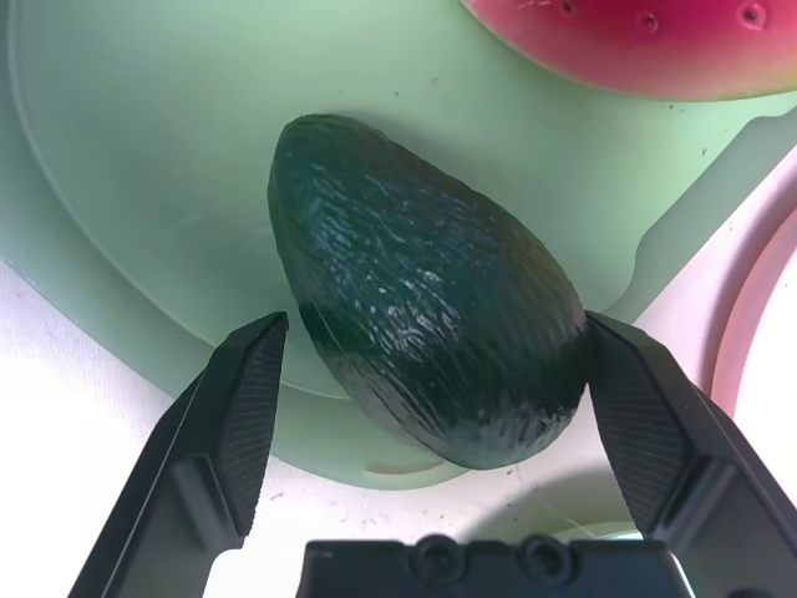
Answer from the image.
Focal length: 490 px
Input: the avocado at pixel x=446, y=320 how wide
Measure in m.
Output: 0.055
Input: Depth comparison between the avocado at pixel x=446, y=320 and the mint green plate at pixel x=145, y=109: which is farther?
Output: mint green plate
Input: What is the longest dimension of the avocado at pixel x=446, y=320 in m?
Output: 0.083
